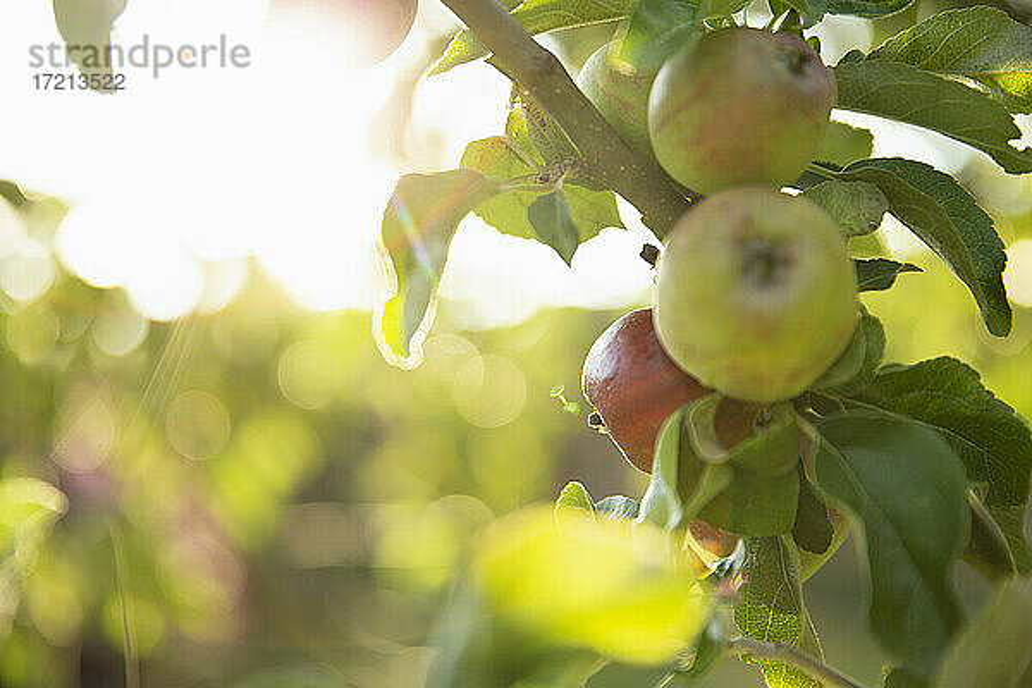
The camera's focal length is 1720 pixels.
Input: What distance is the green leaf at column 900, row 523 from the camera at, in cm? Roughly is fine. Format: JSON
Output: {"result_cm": 54}
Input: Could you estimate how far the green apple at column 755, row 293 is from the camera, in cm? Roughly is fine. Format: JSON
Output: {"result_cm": 53}
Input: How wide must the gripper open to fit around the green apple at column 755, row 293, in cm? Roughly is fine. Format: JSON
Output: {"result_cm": 7}
